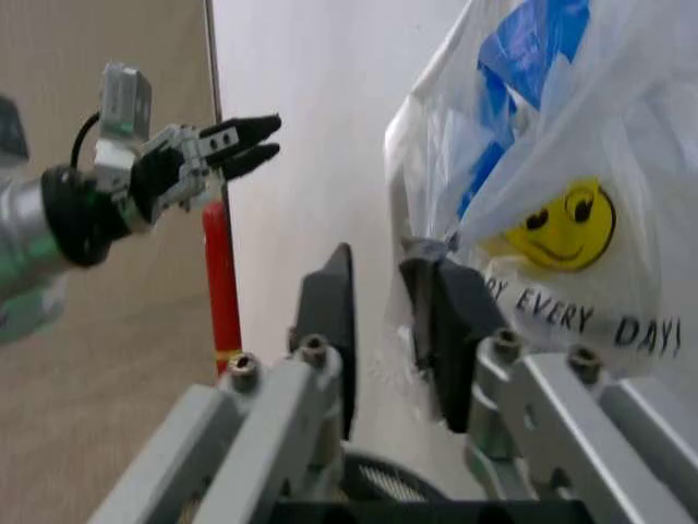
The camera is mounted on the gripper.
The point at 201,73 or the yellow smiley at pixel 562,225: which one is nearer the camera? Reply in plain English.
Looks like the yellow smiley at pixel 562,225.

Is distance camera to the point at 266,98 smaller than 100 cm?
yes

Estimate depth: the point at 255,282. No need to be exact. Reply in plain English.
The camera is 88 cm from the point at 255,282.

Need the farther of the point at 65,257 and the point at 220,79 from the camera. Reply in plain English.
It would be the point at 220,79.

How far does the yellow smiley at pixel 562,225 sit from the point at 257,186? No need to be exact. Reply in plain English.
About 66 cm, straight-line.

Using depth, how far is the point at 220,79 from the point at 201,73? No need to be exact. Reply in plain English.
I'd say 139 cm.

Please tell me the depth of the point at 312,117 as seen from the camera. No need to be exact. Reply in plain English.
Roughly 62 cm.

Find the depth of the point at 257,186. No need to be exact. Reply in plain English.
It's 81 cm away.

